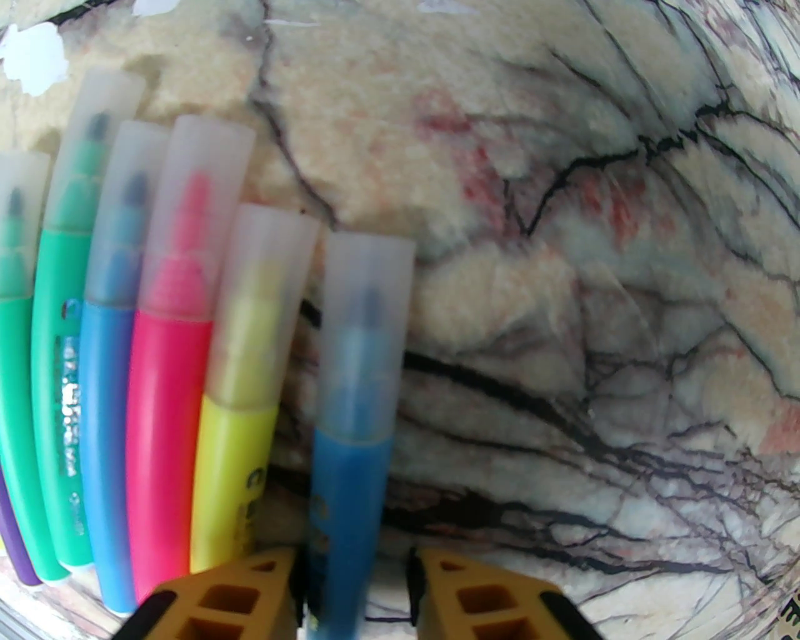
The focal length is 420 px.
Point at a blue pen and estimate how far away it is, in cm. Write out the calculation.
Position in the image: (367, 270)
Edge pixels: (314, 435), (392, 441)
Apparent size = sqrt((392 - 314)^2 + (441 - 435)^2) = 78 px
True size ≈ 1.4 cm
Distance from the camera = focal length * true size / apparent size = 420 * 1.4 / 78 = 7.5 cm
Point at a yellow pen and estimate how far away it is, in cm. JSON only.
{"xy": [270, 250], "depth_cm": 7.4}
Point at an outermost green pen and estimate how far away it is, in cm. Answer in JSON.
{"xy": [23, 172], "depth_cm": 7.0}
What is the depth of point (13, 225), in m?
0.071
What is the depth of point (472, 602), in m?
0.066
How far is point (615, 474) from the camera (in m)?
0.087
